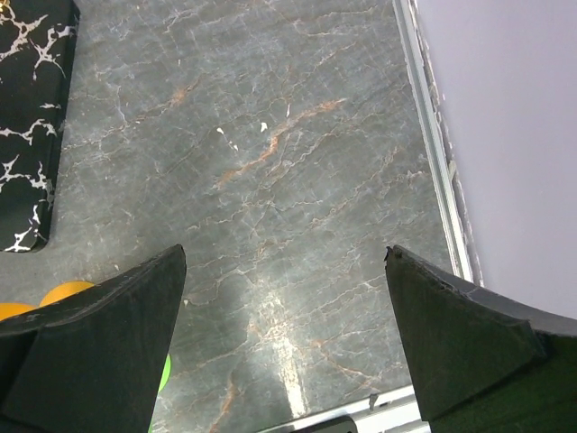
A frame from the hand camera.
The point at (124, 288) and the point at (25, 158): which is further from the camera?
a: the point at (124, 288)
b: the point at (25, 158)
b: the point at (25, 158)
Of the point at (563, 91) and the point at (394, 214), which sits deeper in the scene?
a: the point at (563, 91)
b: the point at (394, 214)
b: the point at (394, 214)
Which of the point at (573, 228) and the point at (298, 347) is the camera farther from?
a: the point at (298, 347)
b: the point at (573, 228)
a: the point at (298, 347)
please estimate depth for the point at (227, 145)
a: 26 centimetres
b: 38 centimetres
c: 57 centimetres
b: 38 centimetres
